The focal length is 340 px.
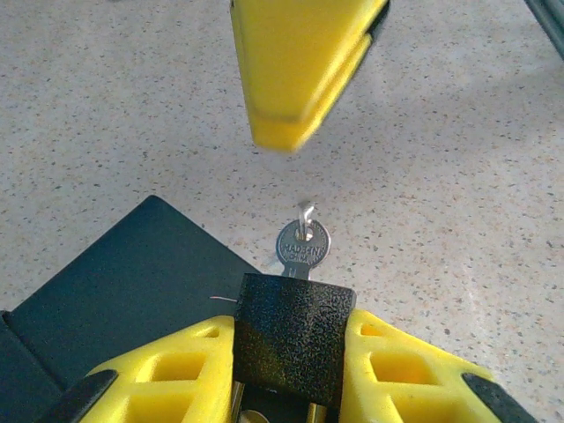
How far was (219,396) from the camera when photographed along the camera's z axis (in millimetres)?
60

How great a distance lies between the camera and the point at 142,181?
285 mm

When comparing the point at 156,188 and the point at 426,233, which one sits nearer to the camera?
the point at 426,233

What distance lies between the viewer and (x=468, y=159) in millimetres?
295

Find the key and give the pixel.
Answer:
[302, 247]

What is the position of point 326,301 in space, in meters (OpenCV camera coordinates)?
(0.011, 0.023, 0.087)

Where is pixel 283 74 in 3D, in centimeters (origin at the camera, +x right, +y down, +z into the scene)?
(0.0, -3.5, 8.9)

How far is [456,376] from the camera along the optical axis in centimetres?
6.1

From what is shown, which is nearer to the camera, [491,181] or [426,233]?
[426,233]

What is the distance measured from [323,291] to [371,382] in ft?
0.10

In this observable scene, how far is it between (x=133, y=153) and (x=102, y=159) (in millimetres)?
27

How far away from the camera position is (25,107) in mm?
330

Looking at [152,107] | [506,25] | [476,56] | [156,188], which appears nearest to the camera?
[156,188]

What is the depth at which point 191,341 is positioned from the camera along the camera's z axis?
7.5 centimetres

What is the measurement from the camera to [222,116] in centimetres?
32.2

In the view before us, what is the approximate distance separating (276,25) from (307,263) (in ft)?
0.22

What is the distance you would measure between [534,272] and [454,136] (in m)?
0.13

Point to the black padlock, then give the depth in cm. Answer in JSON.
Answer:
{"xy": [295, 330], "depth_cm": 8.5}

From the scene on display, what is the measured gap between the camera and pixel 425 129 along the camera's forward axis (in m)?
0.31
